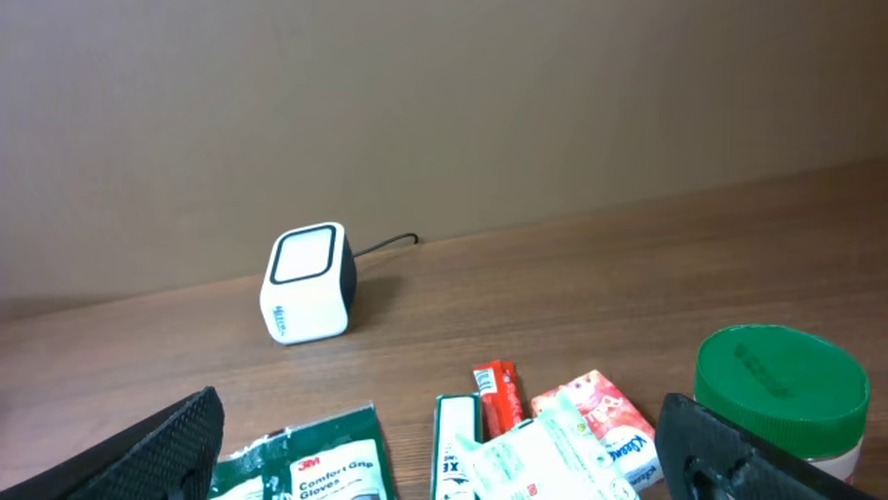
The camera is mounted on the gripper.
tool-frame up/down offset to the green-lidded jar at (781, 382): Down: 5.2 cm.
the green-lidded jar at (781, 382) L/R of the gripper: Right.
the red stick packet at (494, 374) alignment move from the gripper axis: Right: 4.2 cm / down: 16.6 cm.
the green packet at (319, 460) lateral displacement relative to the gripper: Left: 8.5 cm.
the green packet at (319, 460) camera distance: 31.2 cm.
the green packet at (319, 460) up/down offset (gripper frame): Down: 19.3 cm.
